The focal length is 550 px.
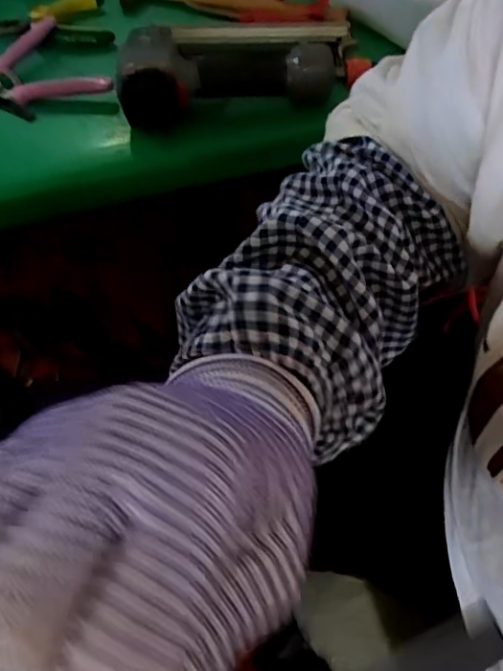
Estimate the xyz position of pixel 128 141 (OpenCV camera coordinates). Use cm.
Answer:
(-11.2, -17.8, 49.6)

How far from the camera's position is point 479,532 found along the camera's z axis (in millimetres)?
297

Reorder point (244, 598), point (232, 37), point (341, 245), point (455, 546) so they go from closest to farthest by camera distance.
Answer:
point (244, 598), point (341, 245), point (455, 546), point (232, 37)

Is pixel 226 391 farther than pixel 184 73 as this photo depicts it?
No

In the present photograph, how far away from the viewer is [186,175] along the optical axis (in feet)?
1.65

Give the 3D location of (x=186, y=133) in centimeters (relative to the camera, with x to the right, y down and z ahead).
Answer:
(-6.0, -18.8, 50.4)

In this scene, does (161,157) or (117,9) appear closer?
(161,157)

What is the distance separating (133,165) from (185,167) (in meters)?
0.05

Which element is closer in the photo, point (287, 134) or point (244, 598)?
point (244, 598)

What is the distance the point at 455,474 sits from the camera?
33.6 cm

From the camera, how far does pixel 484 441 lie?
0.822 feet

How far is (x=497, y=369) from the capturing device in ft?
0.79

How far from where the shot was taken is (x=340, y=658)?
1.389 feet

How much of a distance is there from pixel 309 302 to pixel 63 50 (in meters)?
0.53

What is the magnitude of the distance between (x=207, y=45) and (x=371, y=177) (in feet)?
1.21

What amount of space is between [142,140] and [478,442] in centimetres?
38.9

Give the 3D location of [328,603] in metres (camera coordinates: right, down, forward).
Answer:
(0.062, 0.215, 0.444)

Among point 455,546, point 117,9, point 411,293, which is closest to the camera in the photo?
point 411,293

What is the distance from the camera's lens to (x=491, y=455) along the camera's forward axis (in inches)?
9.57

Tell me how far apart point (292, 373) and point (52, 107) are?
450mm

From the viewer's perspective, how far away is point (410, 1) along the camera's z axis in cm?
51.7

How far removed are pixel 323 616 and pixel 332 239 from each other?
33.7 cm

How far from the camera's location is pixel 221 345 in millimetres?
205
